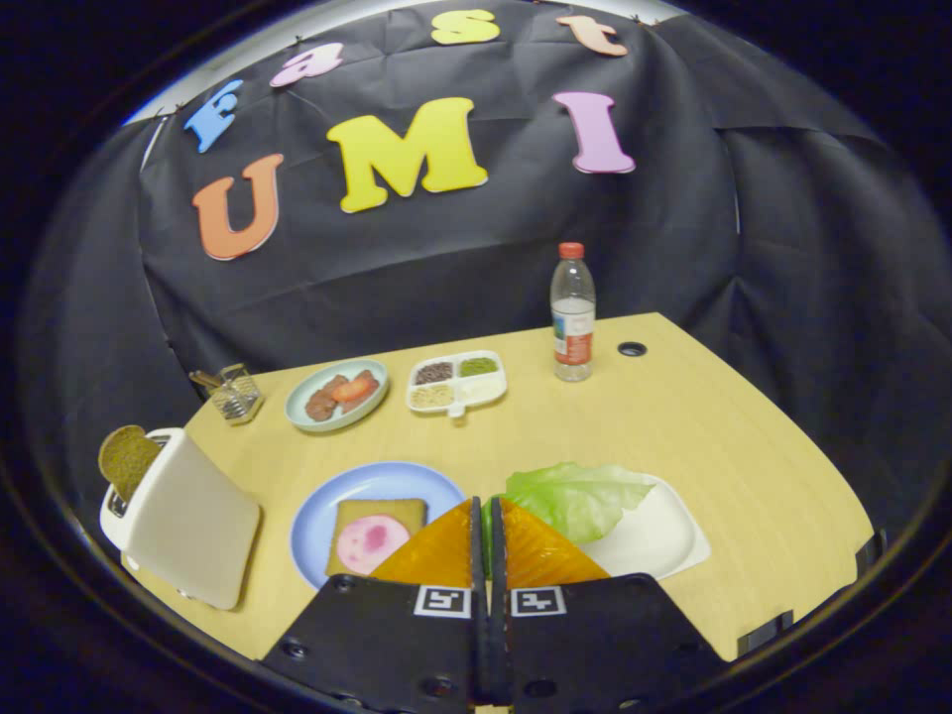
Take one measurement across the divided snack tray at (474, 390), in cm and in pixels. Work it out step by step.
True size ≈ 16.4 cm
Edges: (407, 393), (506, 376)
Size in the image = √((506 - 407)² + (393 - 376)²) = 100 px
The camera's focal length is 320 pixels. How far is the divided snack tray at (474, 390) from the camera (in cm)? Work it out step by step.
Distance = focal length · true size / size in the image = 320 · 16.4 / 100 = 52.5 cm
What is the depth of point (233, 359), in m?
0.713
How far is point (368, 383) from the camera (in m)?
0.534
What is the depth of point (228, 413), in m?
0.451
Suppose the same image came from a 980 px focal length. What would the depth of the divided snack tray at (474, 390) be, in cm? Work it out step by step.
Distance = focal length · true size / size in the image = 980 · 16.4 / 100 = 160.7 cm
